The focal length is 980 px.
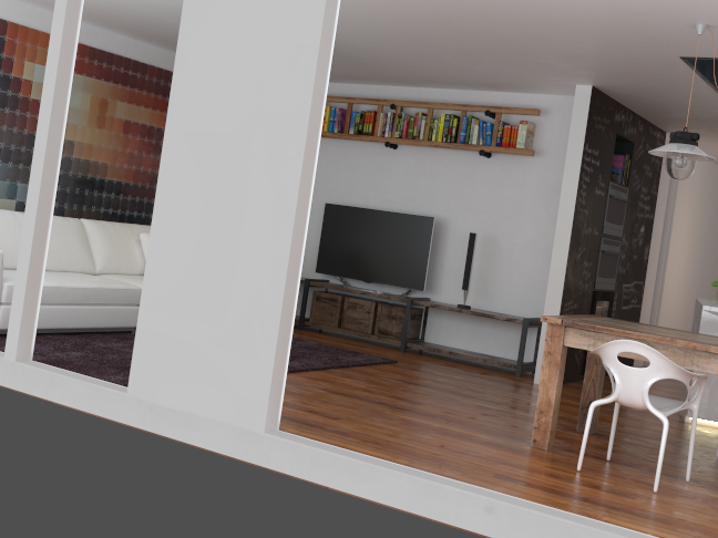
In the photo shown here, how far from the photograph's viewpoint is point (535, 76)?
8.00m

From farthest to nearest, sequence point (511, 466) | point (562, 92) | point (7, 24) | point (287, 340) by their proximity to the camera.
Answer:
point (562, 92), point (7, 24), point (511, 466), point (287, 340)

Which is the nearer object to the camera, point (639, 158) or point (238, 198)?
point (238, 198)

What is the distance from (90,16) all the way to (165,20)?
76 cm

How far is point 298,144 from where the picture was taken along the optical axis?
162 inches

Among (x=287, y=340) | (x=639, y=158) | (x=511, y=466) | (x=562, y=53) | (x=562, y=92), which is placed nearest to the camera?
(x=287, y=340)

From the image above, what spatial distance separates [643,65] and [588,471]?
3204 mm

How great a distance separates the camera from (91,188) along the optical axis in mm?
8851

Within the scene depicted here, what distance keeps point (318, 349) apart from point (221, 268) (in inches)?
158

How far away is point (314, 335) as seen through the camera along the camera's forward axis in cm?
932

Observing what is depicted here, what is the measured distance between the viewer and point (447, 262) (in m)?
9.26

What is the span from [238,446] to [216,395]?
0.82ft

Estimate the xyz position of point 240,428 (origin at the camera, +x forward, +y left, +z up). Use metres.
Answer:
(4.33, 0.52, -0.70)

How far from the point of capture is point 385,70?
8739mm

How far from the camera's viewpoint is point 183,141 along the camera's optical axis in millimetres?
4439

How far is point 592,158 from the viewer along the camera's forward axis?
8.26 metres

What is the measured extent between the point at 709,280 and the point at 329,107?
6.09m

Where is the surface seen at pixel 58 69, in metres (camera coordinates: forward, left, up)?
(4.89, 1.51, 1.00)

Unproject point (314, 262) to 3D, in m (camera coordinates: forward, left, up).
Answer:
(10.03, 0.46, 0.06)

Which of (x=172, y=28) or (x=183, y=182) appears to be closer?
(x=183, y=182)

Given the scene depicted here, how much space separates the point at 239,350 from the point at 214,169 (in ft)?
2.64

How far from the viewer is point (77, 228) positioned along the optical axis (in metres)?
7.80

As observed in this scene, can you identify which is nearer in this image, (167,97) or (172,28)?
(172,28)
